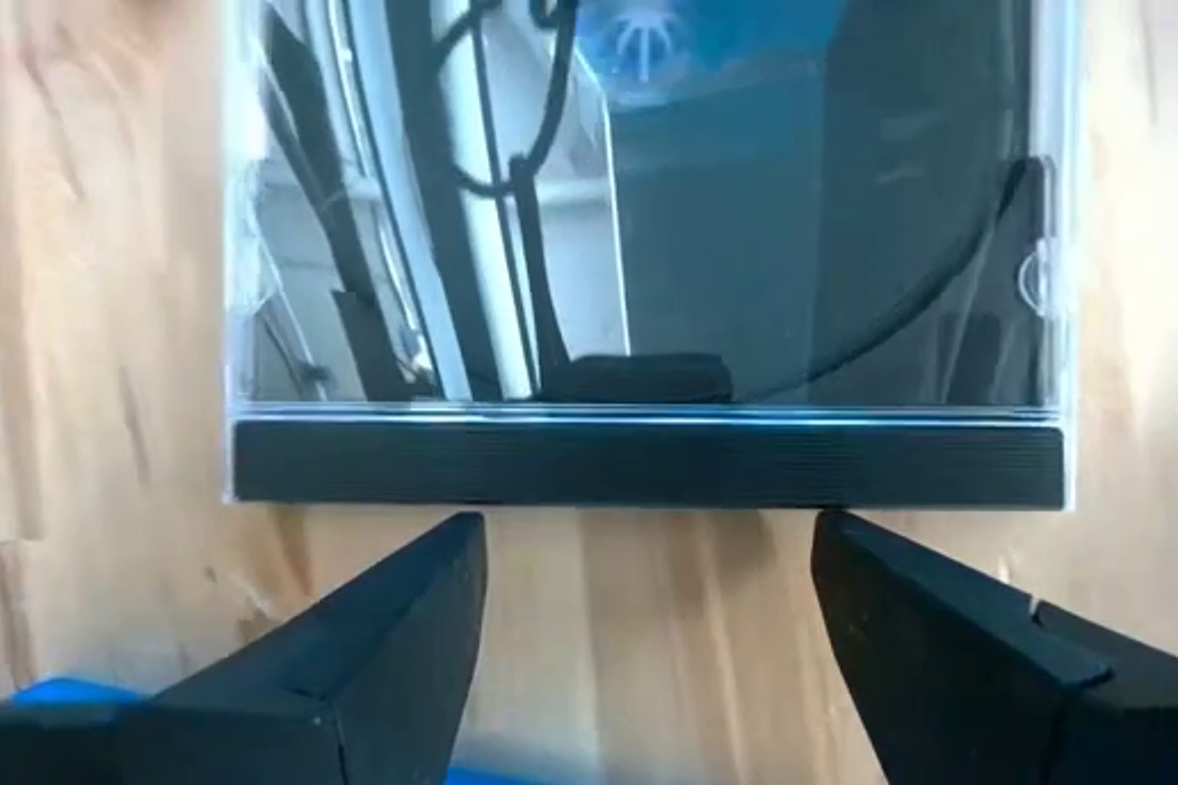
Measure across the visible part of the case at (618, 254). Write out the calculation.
Actual size ≈ 12.7 cm
Opposite edges: (227, 254), (1069, 254)
Size in pixels = 1069 - 227 = 842 px
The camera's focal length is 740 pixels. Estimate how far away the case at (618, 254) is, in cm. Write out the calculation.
Distance = focal length × actual size / size in pixels = 740 × 12.7 / 842 = 11.2 cm
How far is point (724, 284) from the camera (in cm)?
11.1
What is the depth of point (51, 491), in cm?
12.1
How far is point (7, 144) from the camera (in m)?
0.122
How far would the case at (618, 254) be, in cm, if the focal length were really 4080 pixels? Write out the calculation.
Distance = focal length × actual size / size in pixels = 4080 × 12.7 / 842 = 61.5 cm
